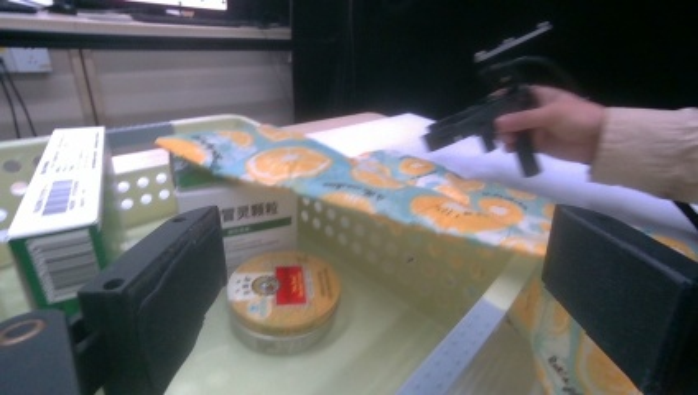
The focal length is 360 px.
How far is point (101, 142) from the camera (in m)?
0.222
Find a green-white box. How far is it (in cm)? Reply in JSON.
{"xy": [65, 232], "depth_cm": 14.0}
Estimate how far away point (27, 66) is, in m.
1.139
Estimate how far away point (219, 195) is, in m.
0.222
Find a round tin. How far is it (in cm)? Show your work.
Position in the image: (283, 290)
Edges: (229, 302), (338, 302)
Size in pixels = 338 - 229 = 109 px
Real size ≈ 6.5 cm
Depth = focal length × real size / size in pixels = 360 × 6.5 / 109 = 21.5 cm
